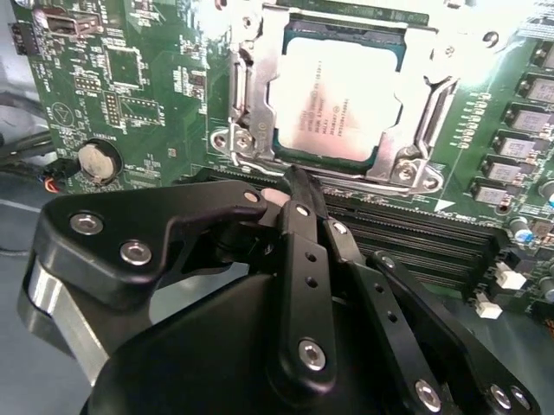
1. Is the surface at 396,139 more than 60mm from where the picture was taken? (yes/no)
Yes.
2. Compute the norm of the vector from the surface at 518,162 to the surface at 427,252.
55mm.
3. Depth to the surface at 298,335, please.
65mm.
4. The surface at 250,305 vs the surface at 82,131: is the first one farther from the camera? (yes/no)
No.
